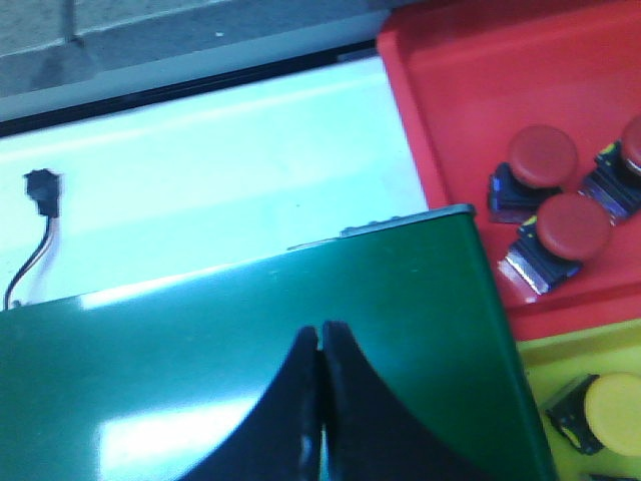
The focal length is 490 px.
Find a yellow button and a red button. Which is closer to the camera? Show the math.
Yellow button: at (613, 398), depth ≈ 23.1 cm
Red button: at (573, 224), depth ≈ 25.9 cm
Comparison: 23.1 < 25.9
Closer to the camera: yellow button
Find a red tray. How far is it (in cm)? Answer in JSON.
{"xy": [479, 70], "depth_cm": 38.5}
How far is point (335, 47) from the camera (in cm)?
40.2
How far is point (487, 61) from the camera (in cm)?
38.7
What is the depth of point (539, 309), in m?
0.302
